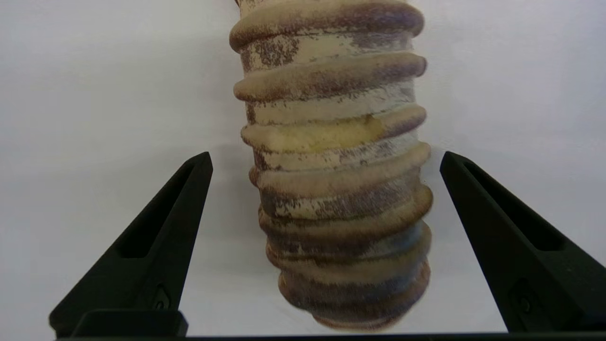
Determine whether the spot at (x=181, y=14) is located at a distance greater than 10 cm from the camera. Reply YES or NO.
YES.
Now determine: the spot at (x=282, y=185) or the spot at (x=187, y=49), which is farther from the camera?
The spot at (x=187, y=49).
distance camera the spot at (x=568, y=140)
13.4 cm.
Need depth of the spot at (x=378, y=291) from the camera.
11.2 cm.
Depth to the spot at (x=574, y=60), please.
12.3 cm.
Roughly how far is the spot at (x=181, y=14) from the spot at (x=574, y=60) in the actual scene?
16.2 cm.
